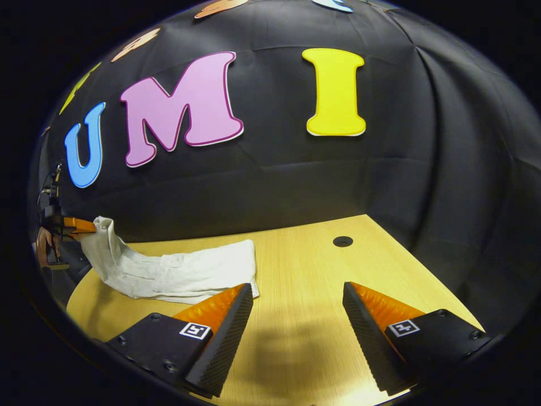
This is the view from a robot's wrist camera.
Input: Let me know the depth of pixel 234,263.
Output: I'd estimate 40.9cm.
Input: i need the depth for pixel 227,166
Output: Somewhere near 45.1cm.
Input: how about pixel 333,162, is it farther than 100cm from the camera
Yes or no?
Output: no
